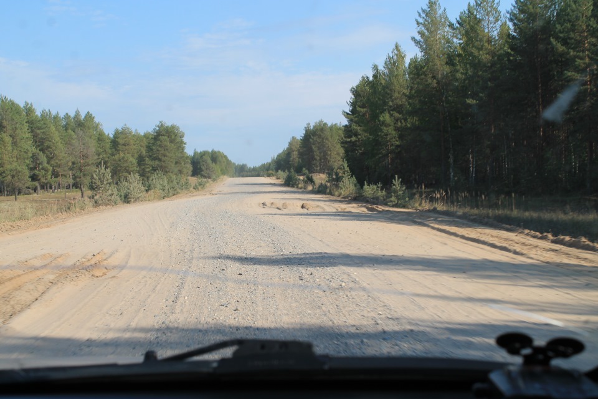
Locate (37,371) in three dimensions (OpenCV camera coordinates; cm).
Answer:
(-151, 100, 265)

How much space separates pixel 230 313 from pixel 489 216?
50.1 feet

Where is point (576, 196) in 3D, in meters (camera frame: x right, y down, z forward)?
(15.05, -0.19, 24.86)

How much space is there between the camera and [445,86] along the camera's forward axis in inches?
1340

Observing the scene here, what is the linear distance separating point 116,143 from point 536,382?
77640mm

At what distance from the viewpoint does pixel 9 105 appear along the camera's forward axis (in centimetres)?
7094

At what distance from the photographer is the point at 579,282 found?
8.00 meters

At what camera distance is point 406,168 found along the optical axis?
46.1 m

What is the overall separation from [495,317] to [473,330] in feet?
2.58

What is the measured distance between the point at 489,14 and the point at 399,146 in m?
13.3

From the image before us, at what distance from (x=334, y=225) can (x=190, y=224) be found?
6026 mm

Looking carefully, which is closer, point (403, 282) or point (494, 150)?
point (403, 282)

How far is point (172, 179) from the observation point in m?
57.7

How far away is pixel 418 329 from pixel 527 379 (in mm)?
3822

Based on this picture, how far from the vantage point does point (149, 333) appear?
5.61m

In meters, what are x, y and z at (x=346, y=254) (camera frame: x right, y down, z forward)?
(1.17, 1.35, 11.36)

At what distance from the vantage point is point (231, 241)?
548 inches

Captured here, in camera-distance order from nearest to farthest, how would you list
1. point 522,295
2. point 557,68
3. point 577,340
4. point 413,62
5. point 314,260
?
point 577,340 < point 522,295 < point 314,260 < point 557,68 < point 413,62

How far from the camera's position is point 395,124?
4266 centimetres

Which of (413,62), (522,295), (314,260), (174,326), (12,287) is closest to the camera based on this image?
(174,326)

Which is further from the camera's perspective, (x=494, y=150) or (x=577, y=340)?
(x=494, y=150)

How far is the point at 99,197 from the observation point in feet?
110

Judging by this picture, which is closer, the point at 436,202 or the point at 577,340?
the point at 577,340
